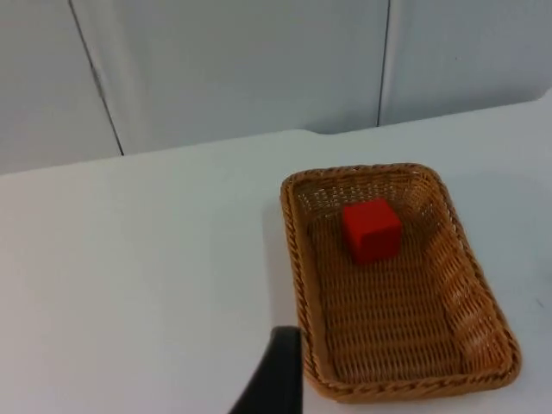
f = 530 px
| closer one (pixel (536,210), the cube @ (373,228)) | The cube @ (373,228). |
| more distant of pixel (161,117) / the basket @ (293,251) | Pixel (161,117). |
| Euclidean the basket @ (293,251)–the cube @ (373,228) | 8.9 centimetres. |
